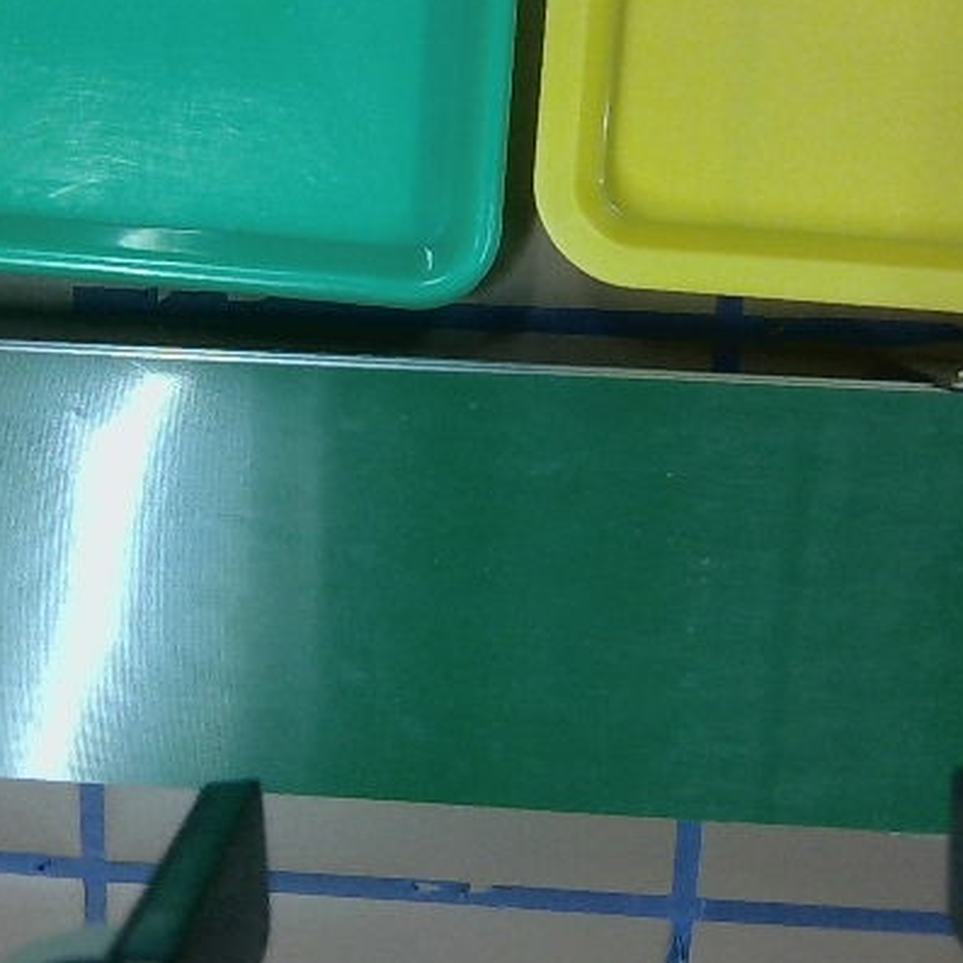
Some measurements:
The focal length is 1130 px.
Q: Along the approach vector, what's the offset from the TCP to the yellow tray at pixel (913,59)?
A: Close to 259 millimetres.
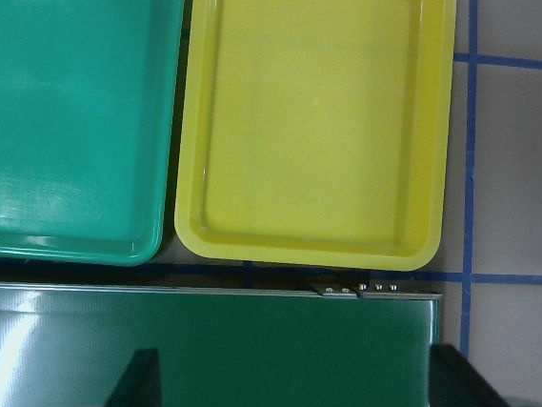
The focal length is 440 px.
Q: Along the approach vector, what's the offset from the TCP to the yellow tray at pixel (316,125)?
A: Close to 312 millimetres.
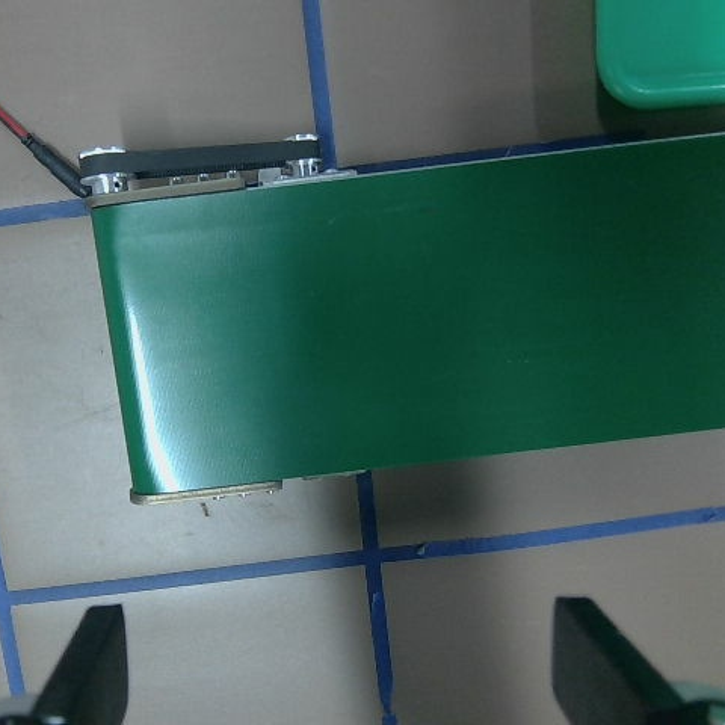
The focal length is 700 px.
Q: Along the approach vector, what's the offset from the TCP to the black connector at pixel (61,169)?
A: Close to 264 millimetres.
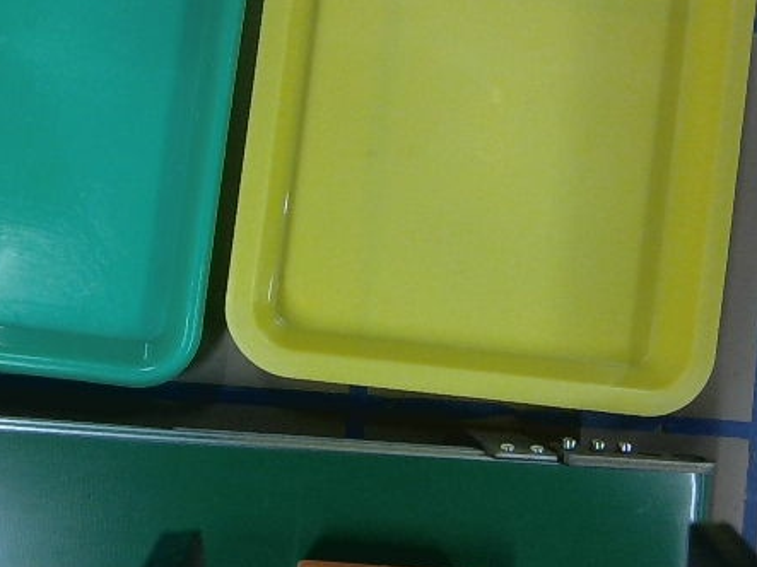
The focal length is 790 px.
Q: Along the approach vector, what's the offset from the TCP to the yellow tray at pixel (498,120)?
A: Close to 299 millimetres.
